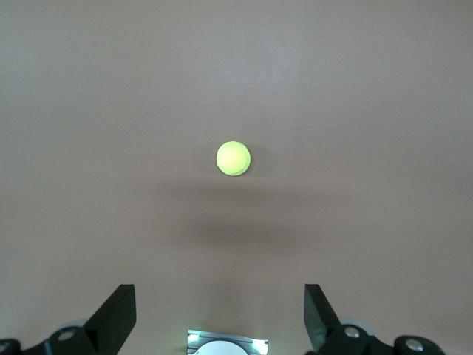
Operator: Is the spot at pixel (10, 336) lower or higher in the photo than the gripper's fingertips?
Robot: lower
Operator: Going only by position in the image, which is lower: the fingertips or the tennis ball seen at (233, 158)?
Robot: the fingertips
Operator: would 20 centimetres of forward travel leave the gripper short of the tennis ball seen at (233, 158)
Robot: yes
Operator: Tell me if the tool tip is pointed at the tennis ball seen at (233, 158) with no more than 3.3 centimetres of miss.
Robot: no
